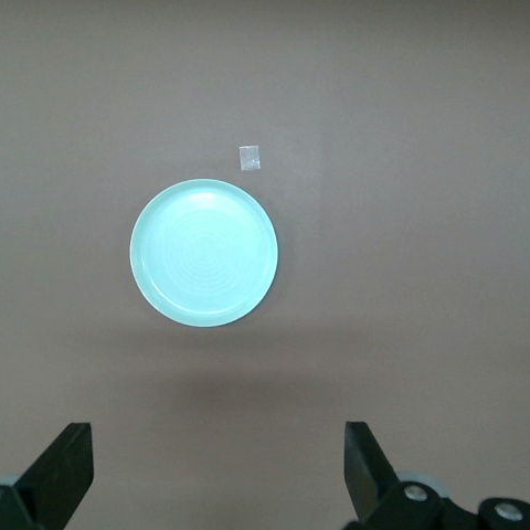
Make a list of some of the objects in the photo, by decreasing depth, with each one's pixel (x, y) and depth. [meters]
light blue plate: [204, 253]; 0.542 m
clear plastic tape piece: [248, 155]; 0.535 m

